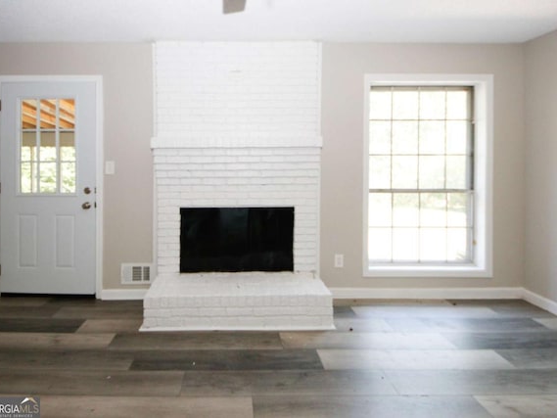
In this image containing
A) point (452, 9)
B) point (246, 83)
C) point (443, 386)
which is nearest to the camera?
point (443, 386)

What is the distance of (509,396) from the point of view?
219cm

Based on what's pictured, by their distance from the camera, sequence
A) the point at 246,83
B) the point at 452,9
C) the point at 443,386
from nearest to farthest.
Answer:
the point at 443,386
the point at 452,9
the point at 246,83

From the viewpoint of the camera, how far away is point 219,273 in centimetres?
395

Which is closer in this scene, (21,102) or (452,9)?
(452,9)

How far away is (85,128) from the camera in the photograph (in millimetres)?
4057

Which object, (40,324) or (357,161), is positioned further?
(357,161)

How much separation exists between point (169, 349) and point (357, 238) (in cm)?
199

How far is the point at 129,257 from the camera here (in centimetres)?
410

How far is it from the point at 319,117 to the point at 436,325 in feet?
6.71

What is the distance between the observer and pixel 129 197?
406cm

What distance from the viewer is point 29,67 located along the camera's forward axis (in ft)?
13.4

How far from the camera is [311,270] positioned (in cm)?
401

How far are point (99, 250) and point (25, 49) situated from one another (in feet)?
6.47

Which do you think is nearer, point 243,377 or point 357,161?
point 243,377

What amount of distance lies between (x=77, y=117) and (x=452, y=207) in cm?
368

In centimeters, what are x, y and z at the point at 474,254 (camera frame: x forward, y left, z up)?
(423, -194, -45)

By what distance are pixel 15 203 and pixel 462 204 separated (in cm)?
429

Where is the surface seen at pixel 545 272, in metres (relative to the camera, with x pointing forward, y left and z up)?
(3.75, -2.36, -0.56)

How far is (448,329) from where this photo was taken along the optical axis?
3.21 meters

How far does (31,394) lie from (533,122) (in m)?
4.30

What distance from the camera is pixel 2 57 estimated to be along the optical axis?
13.4 ft

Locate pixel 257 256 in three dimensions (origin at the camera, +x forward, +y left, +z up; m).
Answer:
(4.01, 0.19, -0.44)
